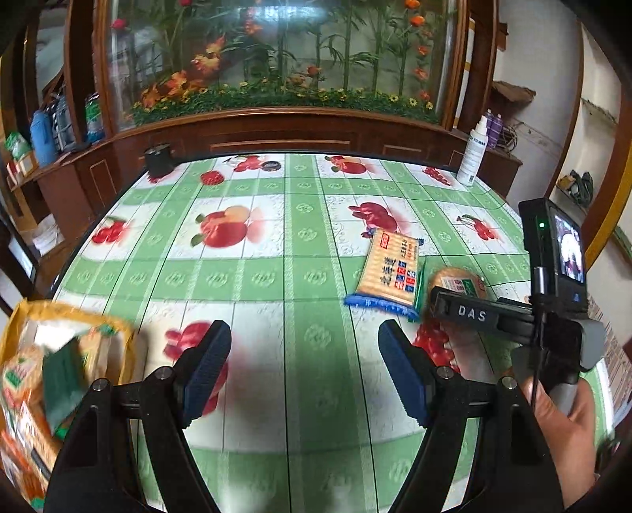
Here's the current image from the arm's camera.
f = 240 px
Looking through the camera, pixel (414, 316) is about 20.0 cm away.
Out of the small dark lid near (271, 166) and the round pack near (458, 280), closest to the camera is the round pack.
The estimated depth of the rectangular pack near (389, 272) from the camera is 22.8 cm.
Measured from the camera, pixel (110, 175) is 92.7 cm away.
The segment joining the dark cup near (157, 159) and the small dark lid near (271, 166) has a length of 22.7 cm.
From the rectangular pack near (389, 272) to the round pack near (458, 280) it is 8.5 cm.
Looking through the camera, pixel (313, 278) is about 24.4 cm away.
